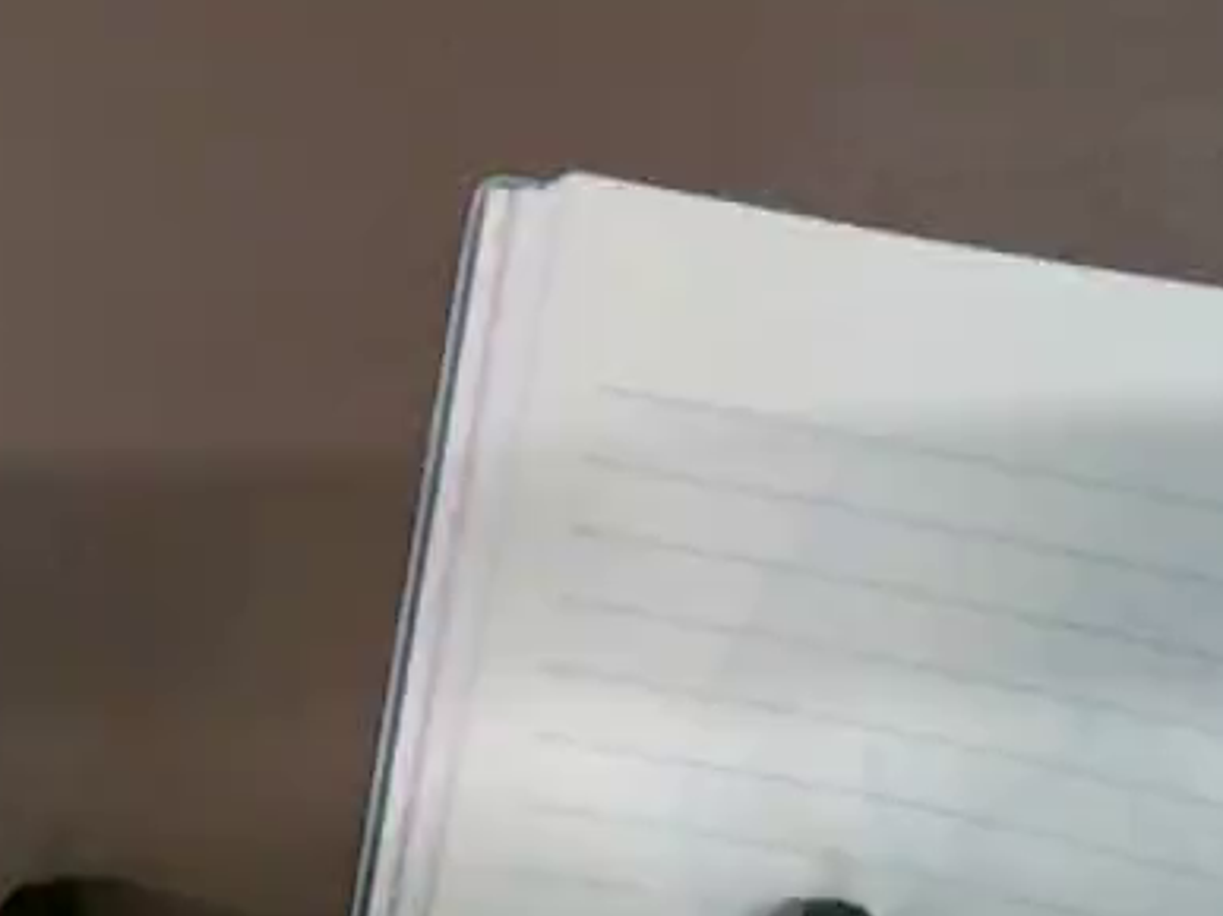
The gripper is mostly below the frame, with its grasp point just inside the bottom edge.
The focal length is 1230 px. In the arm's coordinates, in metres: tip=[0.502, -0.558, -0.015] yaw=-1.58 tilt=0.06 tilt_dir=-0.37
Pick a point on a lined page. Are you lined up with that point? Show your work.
Lined page: pixel (1016, 589)
Spot straight below the gripper: (449, 907)
Error right in the image: about 0.064 m
Error up in the image: about 0.044 m
Image right, in the arm's axes = (cos(yaw), sin(yaw)) = (cos(-1.58), sin(-1.58)) = (-0.009, -1.000)
Image up, in the arm's axes = (-sin(yaw), cos(yaw)) = (1.000, -0.009)
Move = error right * image right + error up * image up = 0.064 * (-0.009, -1.000) + 0.044 * (1.000, -0.009) = (0.043, -0.064) m
Goal = tip + move = (0.502, -0.558) + (0.043, -0.064) = (0.545, -0.622) m
Length of the move = sqrt(0.043^2 + (-0.064)^2) = 0.077 m
Lined up (within 0.02 m)? 0.077 >= 0.02, so no
